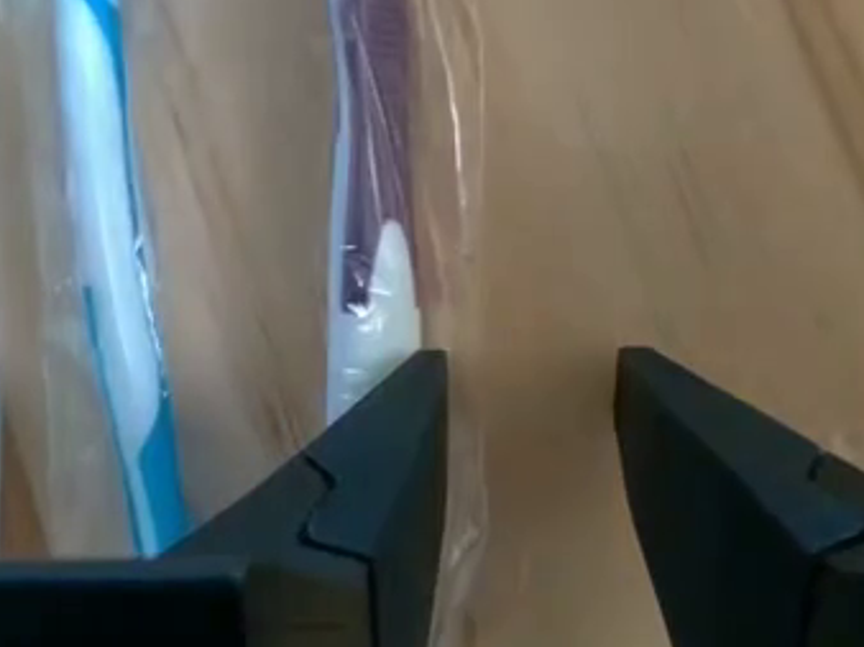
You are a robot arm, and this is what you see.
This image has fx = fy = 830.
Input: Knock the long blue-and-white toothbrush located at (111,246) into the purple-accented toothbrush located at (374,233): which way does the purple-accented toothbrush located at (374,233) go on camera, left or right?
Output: right
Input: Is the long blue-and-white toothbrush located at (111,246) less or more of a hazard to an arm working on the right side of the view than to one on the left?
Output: less
